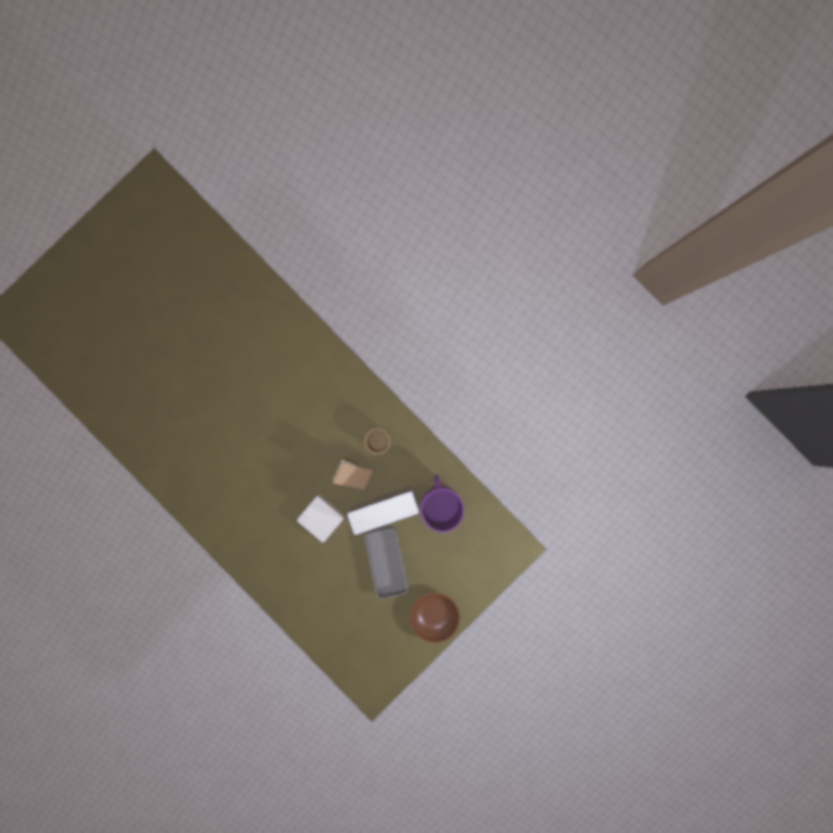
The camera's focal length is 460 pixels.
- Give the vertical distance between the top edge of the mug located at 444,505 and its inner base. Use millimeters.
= 83
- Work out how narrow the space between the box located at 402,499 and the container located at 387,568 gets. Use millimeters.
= 23
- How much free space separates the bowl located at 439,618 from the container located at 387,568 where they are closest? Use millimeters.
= 31
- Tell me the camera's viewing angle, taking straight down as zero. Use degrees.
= 1
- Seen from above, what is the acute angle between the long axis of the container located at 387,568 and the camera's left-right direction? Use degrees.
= 78
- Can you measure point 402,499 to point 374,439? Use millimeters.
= 175
